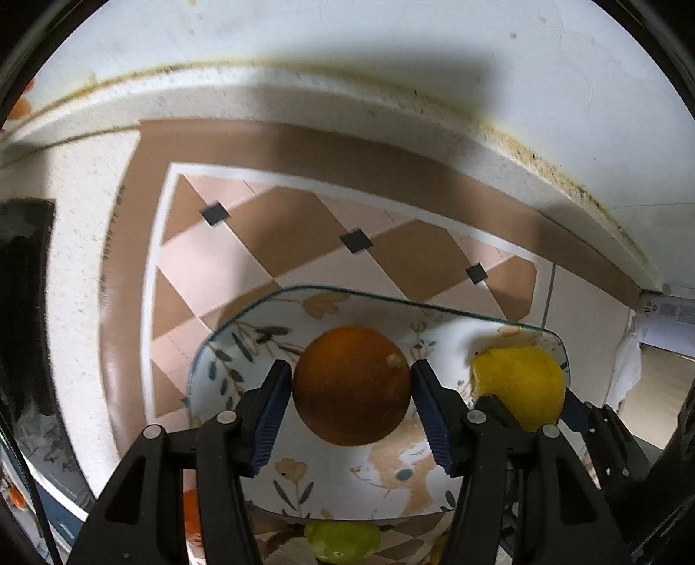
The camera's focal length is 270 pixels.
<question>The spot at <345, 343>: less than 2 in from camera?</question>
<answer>nope</answer>
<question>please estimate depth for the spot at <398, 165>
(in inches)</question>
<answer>The camera is 5.6 in from the spot at <398, 165>.</answer>
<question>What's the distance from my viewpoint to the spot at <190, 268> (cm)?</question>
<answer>Looks like 13.2 cm.</answer>
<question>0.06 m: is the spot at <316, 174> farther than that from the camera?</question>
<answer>yep</answer>
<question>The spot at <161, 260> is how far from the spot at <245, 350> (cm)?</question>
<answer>Approximately 7.6 cm.</answer>
